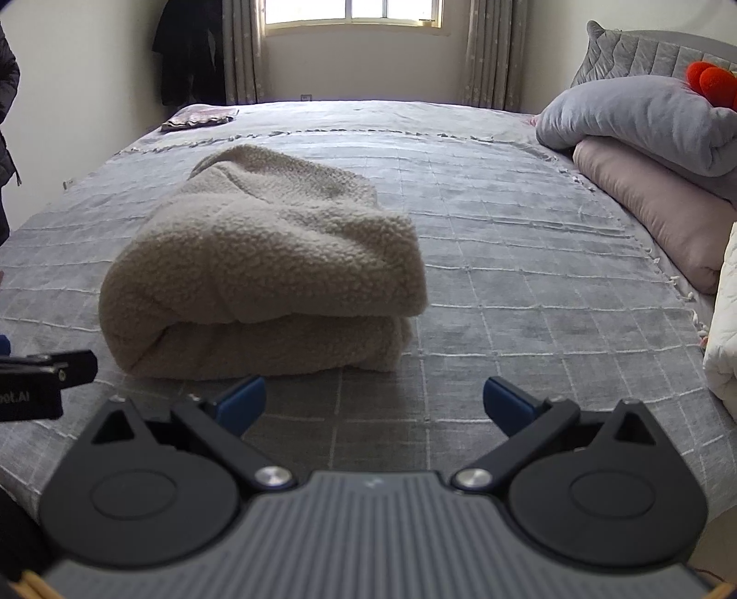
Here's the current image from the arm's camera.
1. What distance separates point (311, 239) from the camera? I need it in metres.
0.202
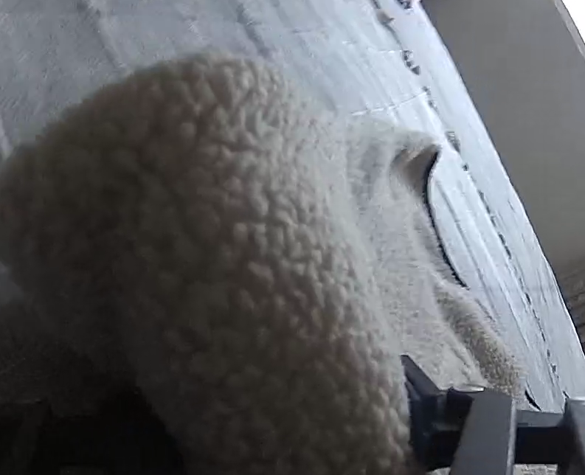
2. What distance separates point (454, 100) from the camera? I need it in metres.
1.044
